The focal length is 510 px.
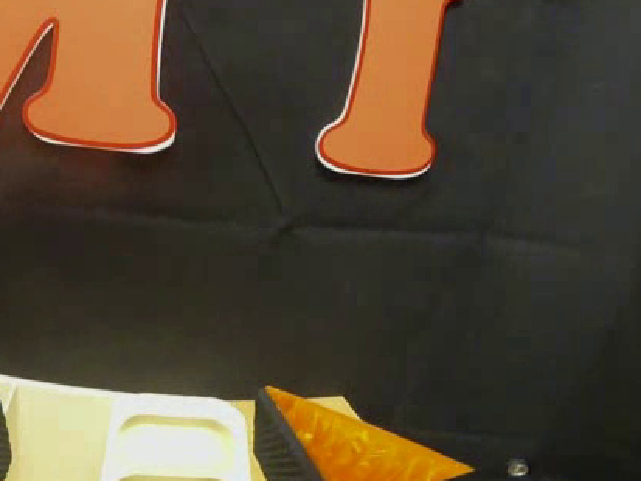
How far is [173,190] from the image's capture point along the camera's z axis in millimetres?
485

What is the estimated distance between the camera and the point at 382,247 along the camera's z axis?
615 millimetres

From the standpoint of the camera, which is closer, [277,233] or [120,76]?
[120,76]

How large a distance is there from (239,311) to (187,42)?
0.35 meters

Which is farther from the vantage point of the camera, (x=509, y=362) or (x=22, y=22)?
(x=509, y=362)

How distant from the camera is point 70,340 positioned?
0.54 m

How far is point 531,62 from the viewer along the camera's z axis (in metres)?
0.62

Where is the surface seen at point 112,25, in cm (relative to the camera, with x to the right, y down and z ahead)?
(-17.5, -22.1, 38.3)

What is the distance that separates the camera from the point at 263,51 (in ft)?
1.50

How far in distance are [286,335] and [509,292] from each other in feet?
1.19

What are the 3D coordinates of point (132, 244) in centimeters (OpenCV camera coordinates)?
(-19.7, 0.6, 50.2)

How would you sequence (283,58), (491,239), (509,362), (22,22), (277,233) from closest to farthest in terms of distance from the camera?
(22,22) < (283,58) < (277,233) < (491,239) < (509,362)

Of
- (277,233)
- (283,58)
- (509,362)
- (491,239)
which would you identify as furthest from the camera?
(509,362)

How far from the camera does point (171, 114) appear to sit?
1.453ft

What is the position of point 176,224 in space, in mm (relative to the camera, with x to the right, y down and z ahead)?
(-150, -19, 507)

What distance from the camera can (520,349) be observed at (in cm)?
81.8

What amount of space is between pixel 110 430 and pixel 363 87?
437 millimetres

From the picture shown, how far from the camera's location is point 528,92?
0.63m

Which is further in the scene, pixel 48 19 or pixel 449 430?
pixel 449 430

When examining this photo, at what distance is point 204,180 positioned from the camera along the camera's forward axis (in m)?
0.49

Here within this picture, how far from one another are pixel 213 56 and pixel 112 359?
1.404 ft

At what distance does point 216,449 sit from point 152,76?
0.37m

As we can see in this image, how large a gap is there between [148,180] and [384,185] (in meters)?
0.27
